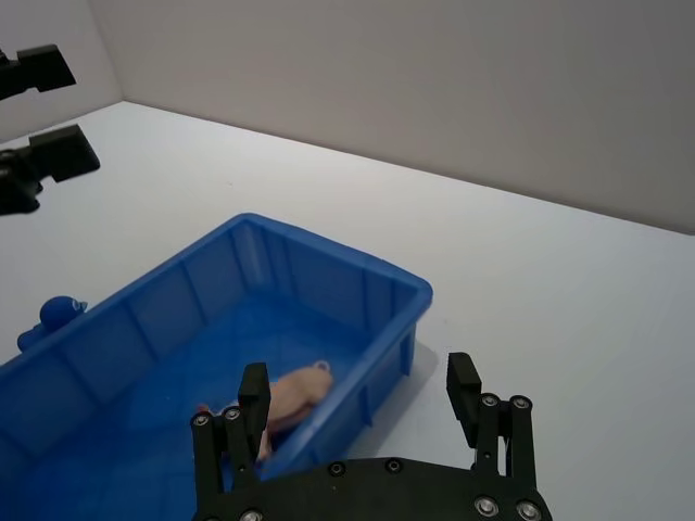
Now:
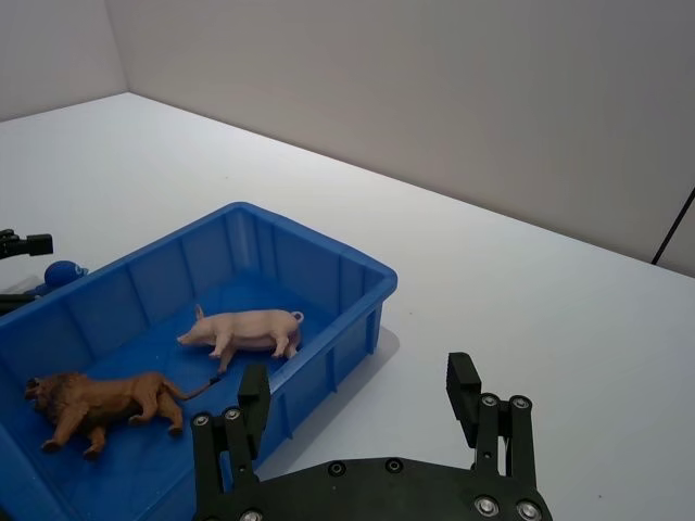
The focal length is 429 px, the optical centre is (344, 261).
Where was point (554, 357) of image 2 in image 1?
[621, 365]
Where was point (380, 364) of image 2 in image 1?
[418, 386]
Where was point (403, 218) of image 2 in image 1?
[427, 213]
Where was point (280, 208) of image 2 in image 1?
[292, 213]
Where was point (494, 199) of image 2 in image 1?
[527, 182]
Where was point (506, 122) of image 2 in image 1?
[536, 95]
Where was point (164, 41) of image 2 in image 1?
[156, 45]
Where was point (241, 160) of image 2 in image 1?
[246, 163]
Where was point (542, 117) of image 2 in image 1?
[578, 86]
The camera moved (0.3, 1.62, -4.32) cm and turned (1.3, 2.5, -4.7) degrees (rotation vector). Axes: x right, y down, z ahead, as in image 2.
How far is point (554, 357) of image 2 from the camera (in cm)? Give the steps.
Same point in image 1: (621, 365)
Lens distortion: small
Without the rotation = (621, 365) rotated by (-1.3, -2.5, 4.7) degrees = (587, 394)
Disparity in y = 394 − 357 = 37 px
Pixels from centre = 394 − 261 = 133 px
Depth = (focal length × move down − pixels from centre × move ahead) / disparity = (429 × 1.62 − 133 × (-4.32)) / 37 = (694.98 − (-574.56)) / 37 = 1269.54 / 37 = 34.3 cm
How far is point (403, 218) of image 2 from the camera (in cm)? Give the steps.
Same point in image 1: (427, 213)
Lens distortion: small
Without the rotation = (427, 213) rotated by (-1.3, -2.5, 4.7) degrees = (411, 229)
Disparity in y = 229 − 218 = 11 px
Pixels from centre = 229 − 261 = -32 px
Depth = (focal length × move down − pixels from centre × move ahead) / disparity = (429 × 1.62 − (-32) × (-4.32)) / 11 = (694.98 − 138.24) / 11 = 556.74 / 11 = 50.6 cm
